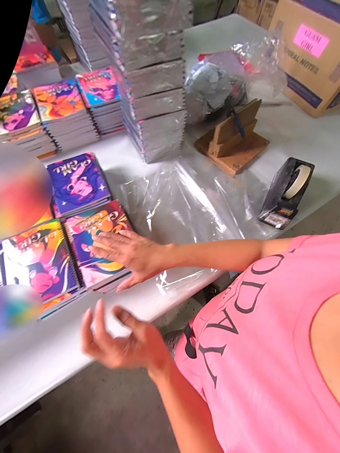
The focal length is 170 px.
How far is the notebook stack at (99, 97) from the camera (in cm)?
68.7
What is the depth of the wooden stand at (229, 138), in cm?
61.1
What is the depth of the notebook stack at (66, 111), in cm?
66.1
